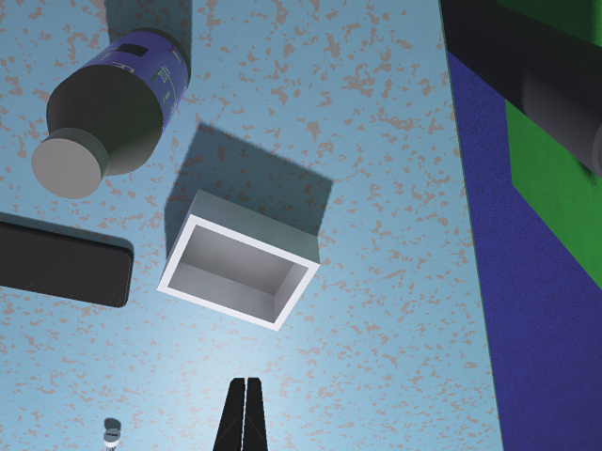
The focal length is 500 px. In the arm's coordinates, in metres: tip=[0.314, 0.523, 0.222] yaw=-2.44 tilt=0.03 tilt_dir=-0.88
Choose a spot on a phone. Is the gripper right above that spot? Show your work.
Phone: pixel (64, 266)
Where the gripper would land: (269, 82)
Offset right in the image ~ -0.192 m
Offset up in the image ~ -0.164 m
Image right, in the arm's axes = (cos(yaw), sin(yaw)) = (cos(-2.44), sin(-2.44)) = (-0.764, -0.645)
Image up, in the arm's axes = (-sin(yaw), cos(yaw)) = (0.645, -0.764)
Move = offset right * image right + offset up * image up = -0.192 * (-0.764, -0.645) + (-0.164) * (0.645, -0.764) = (0.041, 0.249) m
New position = tip + move = (0.314, 0.523) + (0.041, 0.249) = (0.355, 0.772) m
Length of the move = sqrt(0.041**2 + 0.249**2) = 0.252 m
Lined up (within 0.02 m)? 0.252 >= 0.02, so no
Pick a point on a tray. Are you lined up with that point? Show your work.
Tray: pixel (238, 264)
Where the gripper would land: (269, 82)
Offset right in the image ~ -0.035 m
Offset up in the image ~ -0.169 m
Image right, in the arm's axes = (cos(yaw), sin(yaw)) = (cos(-2.44), sin(-2.44)) = (-0.764, -0.645)
Image up, in the arm's axes = (-sin(yaw), cos(yaw)) = (0.645, -0.764)
Move = offset right * image right + offset up * image up = -0.035 * (-0.764, -0.645) + (-0.169) * (0.645, -0.764) = (-0.082, 0.152) m
New position = tip + move = (0.314, 0.523) + (-0.082, 0.152) = (0.232, 0.675) m
Length of the move = sqrt((-0.082)**2 + 0.152**2) = 0.173 m
Lined up (within 0.02 m)? 0.173 >= 0.02, so no
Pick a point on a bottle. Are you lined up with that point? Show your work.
Bottle: pixel (111, 113)
Where the gripper would land: (269, 82)
Offset right in the image ~ -0.074 m
Offset up in the image ~ 0.026 m (as if seen from straight overhead; perspective puts the point's pixel below the landing spot)
Image right, in the arm's axes = (cos(yaw), sin(yaw)) = (cos(-2.44), sin(-2.44)) = (-0.764, -0.645)
Image up, in the arm's axes = (-sin(yaw), cos(yaw)) = (0.645, -0.764)
Move = offset right * image right + offset up * image up = -0.074 * (-0.764, -0.645) + 0.026 * (0.645, -0.764) = (0.073, 0.028) m
New position = tip + move = (0.314, 0.523) + (0.073, 0.028) = (0.387, 0.551) m
Length of the move = sqrt(0.073**2 + 0.028**2) = 0.078 m
Lined up (within 0.02 m)? 0.078 >= 0.02, so no
